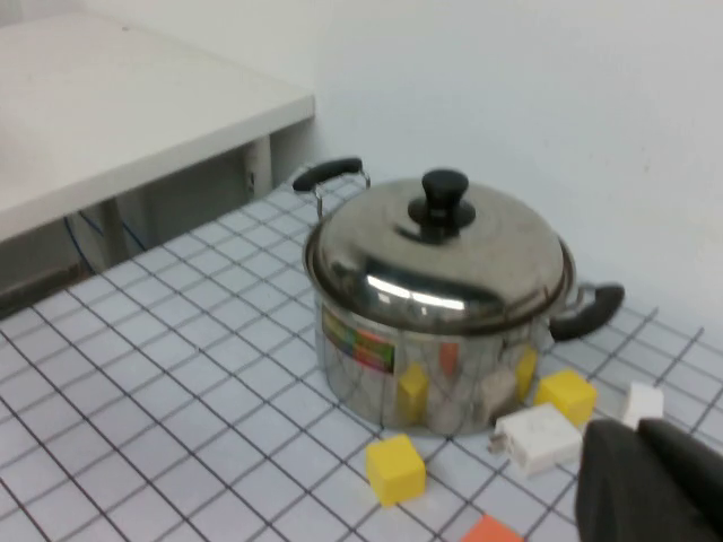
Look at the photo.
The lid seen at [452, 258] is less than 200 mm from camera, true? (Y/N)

N

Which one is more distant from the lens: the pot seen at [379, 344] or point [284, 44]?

point [284, 44]

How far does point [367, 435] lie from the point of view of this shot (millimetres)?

~563 mm

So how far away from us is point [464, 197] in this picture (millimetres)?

~567 mm

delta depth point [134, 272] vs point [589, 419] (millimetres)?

~127 mm

